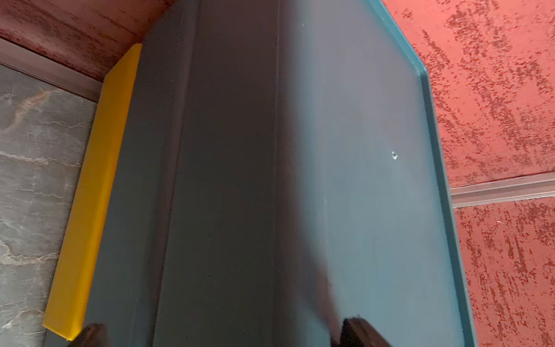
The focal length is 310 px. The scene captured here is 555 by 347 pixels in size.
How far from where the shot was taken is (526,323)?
625mm

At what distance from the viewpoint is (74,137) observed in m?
0.25

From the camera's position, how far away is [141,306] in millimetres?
131

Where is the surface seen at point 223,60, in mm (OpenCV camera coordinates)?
(-27, -51, 145)

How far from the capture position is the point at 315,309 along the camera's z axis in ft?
0.31

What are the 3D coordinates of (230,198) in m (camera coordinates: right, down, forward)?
(-0.018, 0.009, 0.115)

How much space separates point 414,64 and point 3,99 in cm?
32.0

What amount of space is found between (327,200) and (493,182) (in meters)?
0.67

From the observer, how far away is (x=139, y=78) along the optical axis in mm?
208

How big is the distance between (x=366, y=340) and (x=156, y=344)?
7.9cm

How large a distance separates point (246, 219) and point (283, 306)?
0.03 meters

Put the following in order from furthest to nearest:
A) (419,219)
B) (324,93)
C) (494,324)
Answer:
(494,324)
(419,219)
(324,93)

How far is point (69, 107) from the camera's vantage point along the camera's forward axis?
9.71 inches

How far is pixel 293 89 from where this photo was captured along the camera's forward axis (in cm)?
11.3

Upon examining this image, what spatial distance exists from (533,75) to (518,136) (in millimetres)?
166

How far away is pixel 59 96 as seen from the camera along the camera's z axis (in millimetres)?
241

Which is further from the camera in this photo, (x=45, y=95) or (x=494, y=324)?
(x=494, y=324)

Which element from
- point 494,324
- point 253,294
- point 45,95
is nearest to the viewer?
point 253,294

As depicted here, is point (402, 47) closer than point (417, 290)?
No

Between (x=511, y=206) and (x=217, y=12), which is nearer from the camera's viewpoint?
(x=217, y=12)

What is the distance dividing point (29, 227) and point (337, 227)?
22.8 cm

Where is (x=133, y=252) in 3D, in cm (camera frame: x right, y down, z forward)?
(-7.3, 3.7, 14.8)

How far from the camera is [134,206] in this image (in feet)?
0.53
